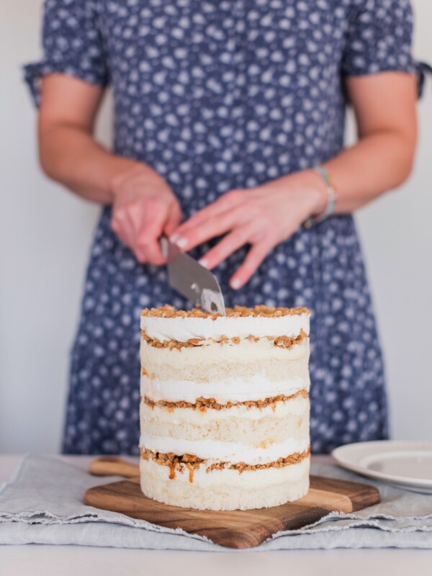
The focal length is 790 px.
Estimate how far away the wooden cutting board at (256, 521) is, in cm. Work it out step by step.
Edges: (89, 473), (380, 499)
Actual span ~ 28.5 cm
Apparent span = sqrt((380 - 89)**2 + (499 - 473)**2) = 292 px
Distance = focal length * actual span / apparent span = 790 * 28.5 / 292 = 77.1 cm
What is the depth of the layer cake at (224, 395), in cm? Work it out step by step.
Edges: (227, 309), (226, 510)
Actual span ~ 19.6 cm
Apparent span = sqrt((227 - 226)**2 + (510 - 309)**2) = 201 px
Distance = focal length * actual span / apparent span = 790 * 19.6 / 201 = 77.0 cm
